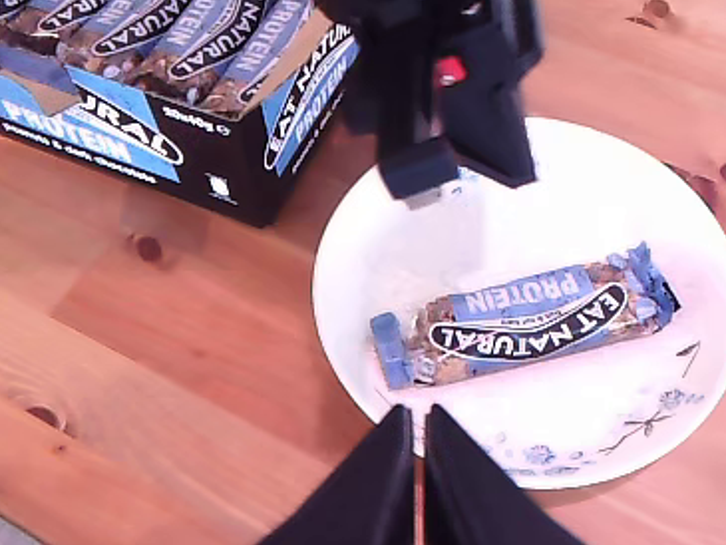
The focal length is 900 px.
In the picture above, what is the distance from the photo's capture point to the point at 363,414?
1.375ft

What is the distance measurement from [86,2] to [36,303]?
0.530 feet

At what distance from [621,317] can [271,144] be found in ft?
0.60

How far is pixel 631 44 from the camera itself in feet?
1.73

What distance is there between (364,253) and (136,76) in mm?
149

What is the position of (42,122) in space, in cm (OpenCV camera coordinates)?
(-16.8, -7.9, 48.1)

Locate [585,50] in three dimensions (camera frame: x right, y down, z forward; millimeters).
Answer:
(133, -132, 528)

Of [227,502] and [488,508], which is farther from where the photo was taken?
[227,502]

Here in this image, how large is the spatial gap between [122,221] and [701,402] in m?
0.30

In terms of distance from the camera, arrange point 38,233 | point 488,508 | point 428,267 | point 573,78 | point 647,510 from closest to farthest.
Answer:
point 488,508 < point 647,510 < point 428,267 < point 38,233 < point 573,78

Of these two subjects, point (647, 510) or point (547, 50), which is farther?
point (547, 50)

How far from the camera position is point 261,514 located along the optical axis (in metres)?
0.40

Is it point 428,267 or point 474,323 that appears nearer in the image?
point 474,323

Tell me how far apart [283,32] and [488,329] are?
18.7cm

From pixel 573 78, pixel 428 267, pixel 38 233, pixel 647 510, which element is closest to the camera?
pixel 647 510

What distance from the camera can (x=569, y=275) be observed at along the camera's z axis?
16.38 inches

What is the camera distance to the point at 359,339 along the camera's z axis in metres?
0.42

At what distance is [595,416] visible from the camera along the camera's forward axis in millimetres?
400

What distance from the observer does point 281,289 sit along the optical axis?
457mm

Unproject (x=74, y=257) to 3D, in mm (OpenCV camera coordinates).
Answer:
(-149, -8, 475)

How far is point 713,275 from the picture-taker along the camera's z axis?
0.41m

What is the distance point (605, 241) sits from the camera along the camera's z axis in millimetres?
446
